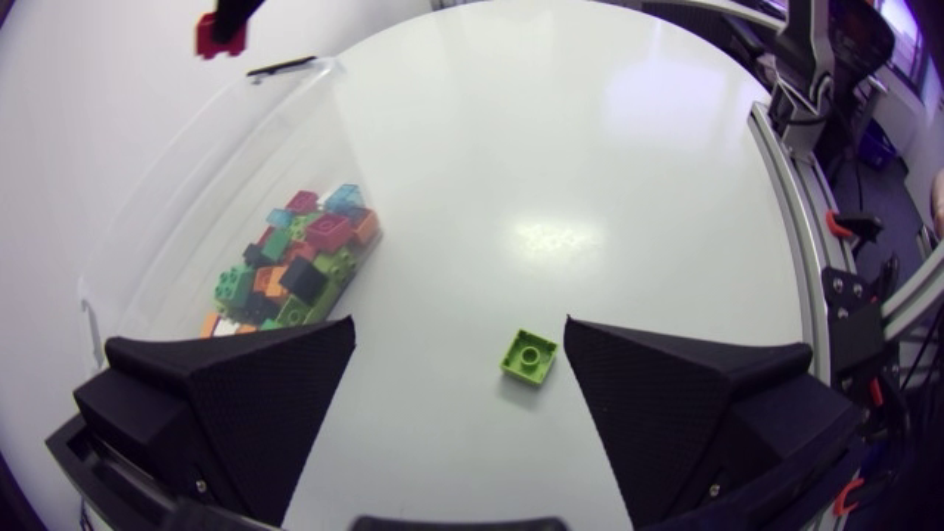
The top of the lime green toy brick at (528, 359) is 2.1 cm above the tabletop.
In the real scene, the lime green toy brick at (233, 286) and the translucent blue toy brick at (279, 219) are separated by 5.6 cm, point to point.
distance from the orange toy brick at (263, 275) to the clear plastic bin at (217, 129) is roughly 18.9 cm
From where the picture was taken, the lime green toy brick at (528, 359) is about 22.7 cm away.
